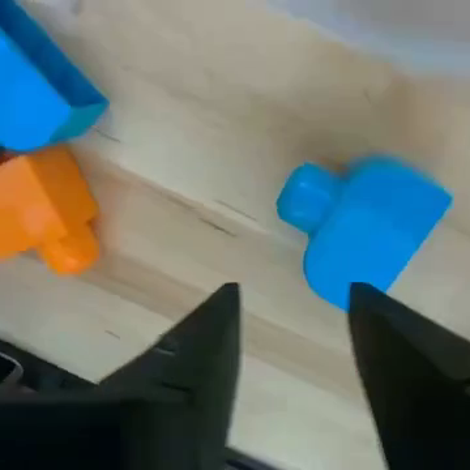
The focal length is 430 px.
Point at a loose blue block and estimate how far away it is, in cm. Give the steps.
Location: (370, 231)
Edge pixels: (305, 277), (394, 158)
Size in the image = √((394 − 305)² + (277 − 158)²) = 149 px
Physical size ≈ 5.9 cm
Distance = focal length × physical size / size in the image = 430 × 5.9 / 149 = 17.0 cm
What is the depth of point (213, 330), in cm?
7.6
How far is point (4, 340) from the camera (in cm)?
26.2
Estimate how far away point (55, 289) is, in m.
0.242
